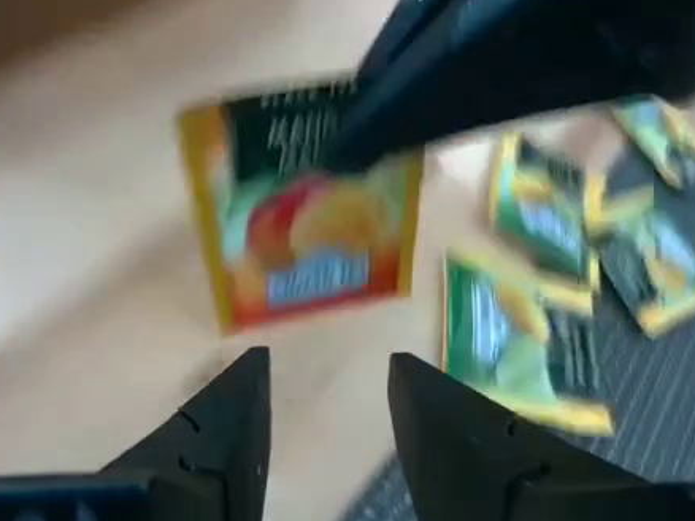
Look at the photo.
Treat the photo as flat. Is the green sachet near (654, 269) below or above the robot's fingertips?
Above
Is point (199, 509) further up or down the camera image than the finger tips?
Down
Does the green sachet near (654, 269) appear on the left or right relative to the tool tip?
Right
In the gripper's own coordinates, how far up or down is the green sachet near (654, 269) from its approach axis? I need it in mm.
Down 26 mm
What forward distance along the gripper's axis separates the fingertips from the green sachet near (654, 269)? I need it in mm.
149 mm
